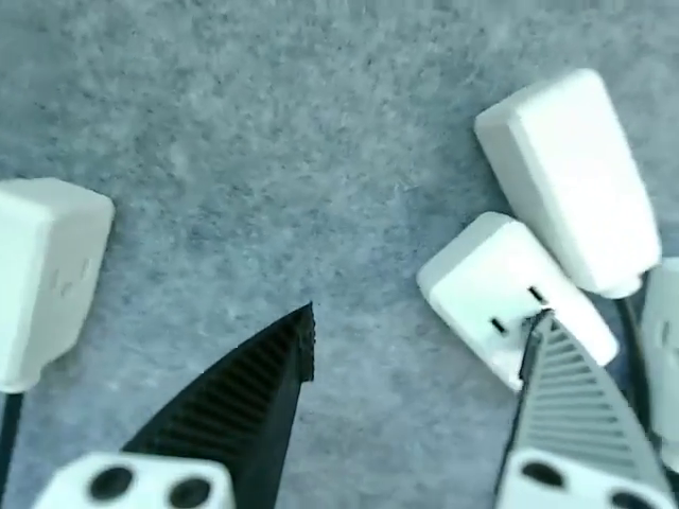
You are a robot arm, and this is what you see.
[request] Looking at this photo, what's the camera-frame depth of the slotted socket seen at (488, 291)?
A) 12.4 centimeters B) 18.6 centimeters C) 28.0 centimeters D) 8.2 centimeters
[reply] A
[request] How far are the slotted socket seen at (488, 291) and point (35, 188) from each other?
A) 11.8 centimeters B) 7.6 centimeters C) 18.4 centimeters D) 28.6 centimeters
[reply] A
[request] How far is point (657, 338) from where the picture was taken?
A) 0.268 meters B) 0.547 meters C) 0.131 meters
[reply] C
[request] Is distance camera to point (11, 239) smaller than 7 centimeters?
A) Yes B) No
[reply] B
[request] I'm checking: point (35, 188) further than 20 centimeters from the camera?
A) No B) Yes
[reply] A
